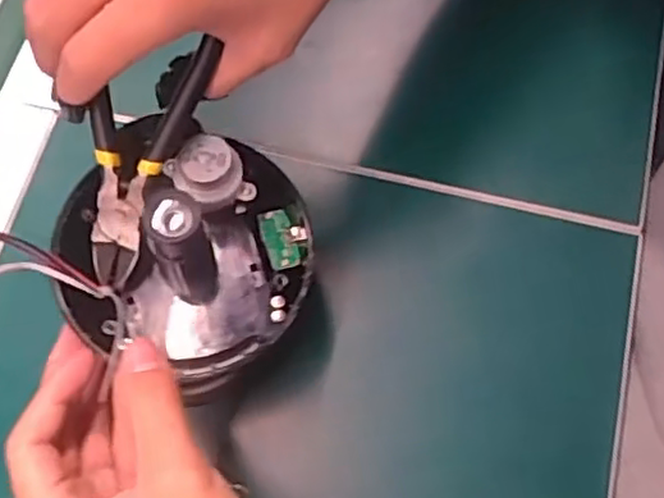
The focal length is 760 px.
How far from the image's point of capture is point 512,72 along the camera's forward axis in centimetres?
46.0

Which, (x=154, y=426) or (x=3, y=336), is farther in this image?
(x=3, y=336)

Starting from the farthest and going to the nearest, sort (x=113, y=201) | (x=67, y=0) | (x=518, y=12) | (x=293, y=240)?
1. (x=518, y=12)
2. (x=293, y=240)
3. (x=113, y=201)
4. (x=67, y=0)

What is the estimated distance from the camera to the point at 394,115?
1.532ft

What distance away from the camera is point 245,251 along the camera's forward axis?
355mm

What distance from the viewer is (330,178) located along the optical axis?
43.5cm

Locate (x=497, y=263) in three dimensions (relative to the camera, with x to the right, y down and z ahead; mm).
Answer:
(92, 8, 429)

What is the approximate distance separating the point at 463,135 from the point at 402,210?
66 millimetres

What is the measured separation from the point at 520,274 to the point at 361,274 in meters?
0.088

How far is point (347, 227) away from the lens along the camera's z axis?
43.5 cm

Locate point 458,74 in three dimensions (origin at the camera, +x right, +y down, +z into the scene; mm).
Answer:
(78, -107, 467)

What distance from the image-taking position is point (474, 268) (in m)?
0.430

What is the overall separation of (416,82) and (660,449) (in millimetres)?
259

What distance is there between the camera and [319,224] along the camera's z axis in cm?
43.5

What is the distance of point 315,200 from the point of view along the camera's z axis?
1.427 feet

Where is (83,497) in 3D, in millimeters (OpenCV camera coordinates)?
(-98, 98, 303)

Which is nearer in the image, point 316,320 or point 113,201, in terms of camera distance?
point 113,201

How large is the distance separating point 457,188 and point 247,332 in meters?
0.156

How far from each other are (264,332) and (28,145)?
0.687ft

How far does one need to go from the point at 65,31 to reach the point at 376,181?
0.204 metres

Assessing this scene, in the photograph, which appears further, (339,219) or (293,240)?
(339,219)

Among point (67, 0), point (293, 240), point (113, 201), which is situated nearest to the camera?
point (67, 0)

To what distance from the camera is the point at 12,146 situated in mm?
449
